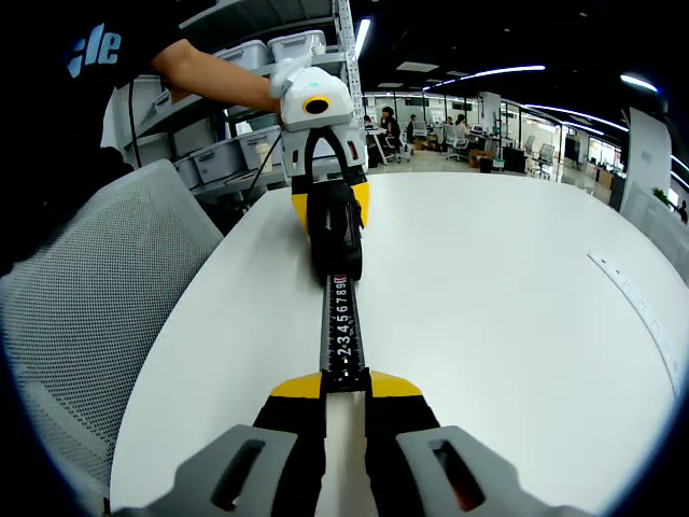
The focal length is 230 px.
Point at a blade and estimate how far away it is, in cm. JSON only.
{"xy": [342, 365], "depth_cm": 12.5}
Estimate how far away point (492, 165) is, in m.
3.48
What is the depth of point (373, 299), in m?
0.19
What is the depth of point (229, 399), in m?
0.12
